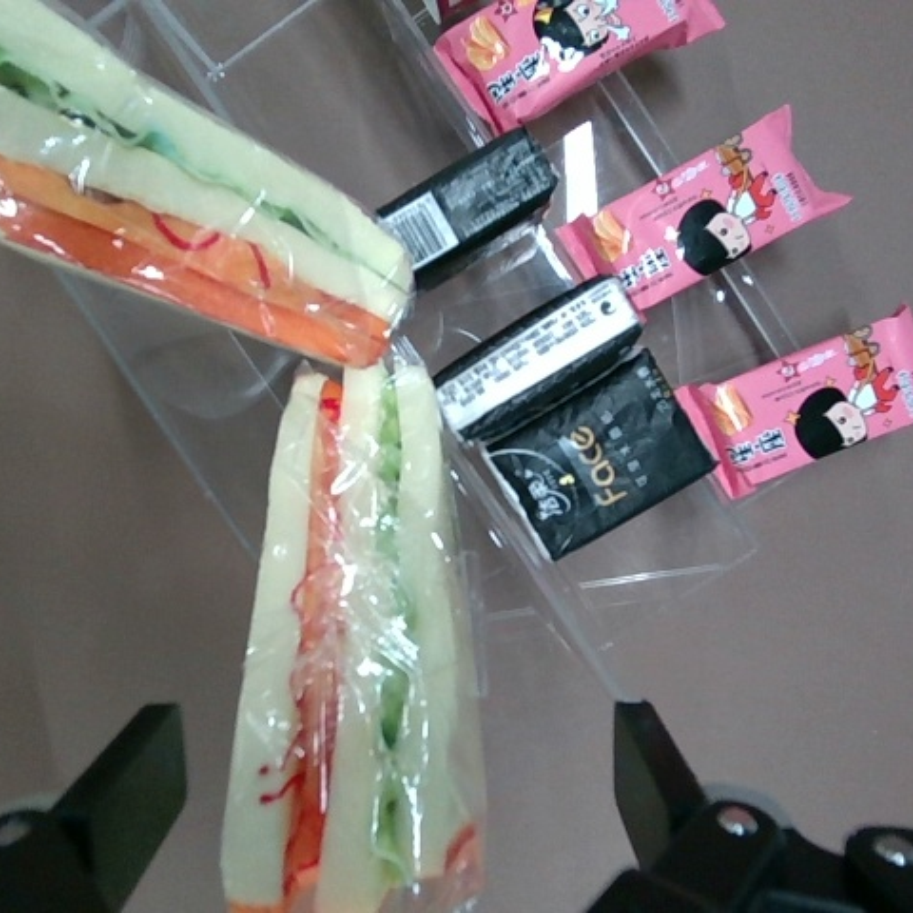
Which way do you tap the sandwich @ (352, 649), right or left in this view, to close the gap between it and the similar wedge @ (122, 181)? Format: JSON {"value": "left"}
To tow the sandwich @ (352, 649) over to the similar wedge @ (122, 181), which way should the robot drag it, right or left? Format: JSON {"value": "left"}
